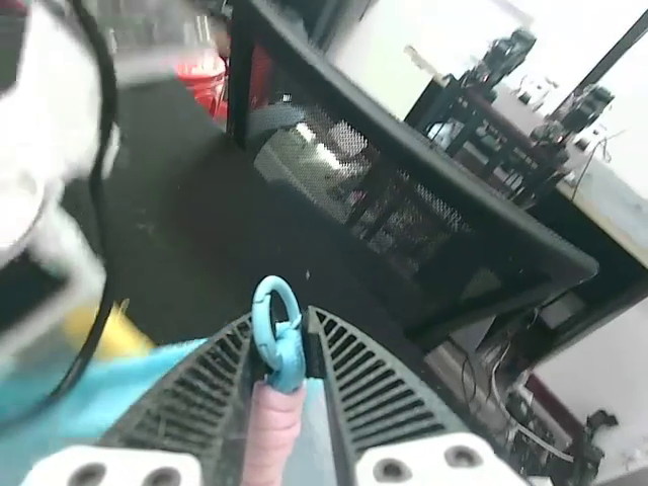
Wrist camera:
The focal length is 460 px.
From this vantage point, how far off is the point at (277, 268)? Approximately 50.1 centimeters.
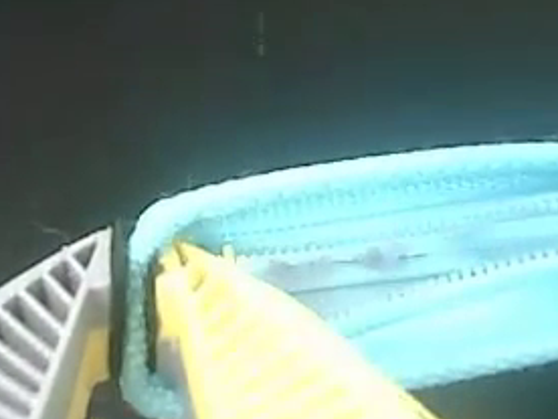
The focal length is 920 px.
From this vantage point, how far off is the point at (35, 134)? Approximately 39.2 centimeters.
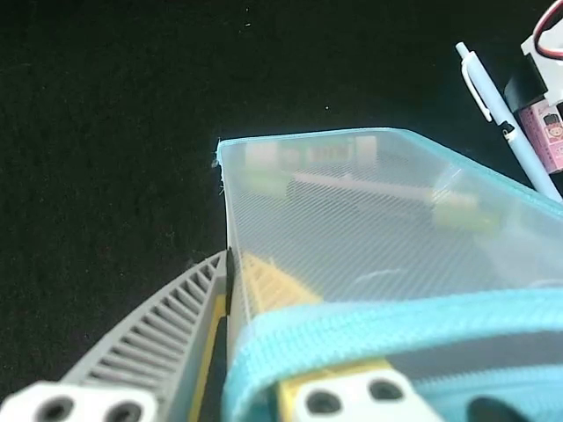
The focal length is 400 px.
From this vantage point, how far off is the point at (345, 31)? Approximately 40.1 centimeters.
